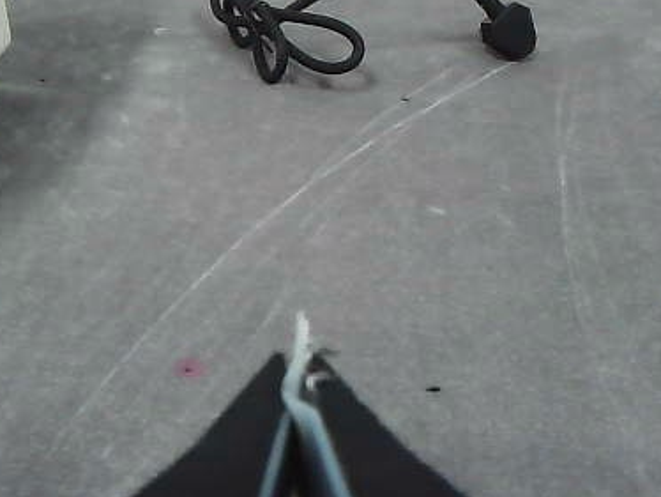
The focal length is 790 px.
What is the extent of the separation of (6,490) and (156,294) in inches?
3.96

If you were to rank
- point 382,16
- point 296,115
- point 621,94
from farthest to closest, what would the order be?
point 382,16, point 621,94, point 296,115

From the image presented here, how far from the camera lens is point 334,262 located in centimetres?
34.7

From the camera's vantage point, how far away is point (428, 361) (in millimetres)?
301

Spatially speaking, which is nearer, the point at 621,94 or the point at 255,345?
the point at 255,345

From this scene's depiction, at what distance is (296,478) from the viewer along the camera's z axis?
115 millimetres

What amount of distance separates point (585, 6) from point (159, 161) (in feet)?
1.318

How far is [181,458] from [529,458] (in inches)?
7.81

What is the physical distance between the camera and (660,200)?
0.404 metres

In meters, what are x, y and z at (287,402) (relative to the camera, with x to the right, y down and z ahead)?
(-0.006, 0.021, 0.108)

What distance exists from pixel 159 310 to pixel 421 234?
0.414 feet

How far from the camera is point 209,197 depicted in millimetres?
384

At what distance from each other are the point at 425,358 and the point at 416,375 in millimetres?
11

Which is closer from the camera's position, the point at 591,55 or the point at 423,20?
the point at 591,55

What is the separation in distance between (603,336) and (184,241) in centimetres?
17.9

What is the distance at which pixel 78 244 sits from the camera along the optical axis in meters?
0.345

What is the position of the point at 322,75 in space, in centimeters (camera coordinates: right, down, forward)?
(-0.5, -11.2, 51.0)

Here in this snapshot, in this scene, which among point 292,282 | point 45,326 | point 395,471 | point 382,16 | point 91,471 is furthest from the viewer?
point 382,16

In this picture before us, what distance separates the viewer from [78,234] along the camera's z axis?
0.352 m

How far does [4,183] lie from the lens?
15.04 inches

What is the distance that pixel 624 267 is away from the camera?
1.170ft

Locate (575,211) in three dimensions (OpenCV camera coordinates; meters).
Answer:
(0.119, -0.018, 0.392)

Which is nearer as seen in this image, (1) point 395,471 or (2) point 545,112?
(1) point 395,471
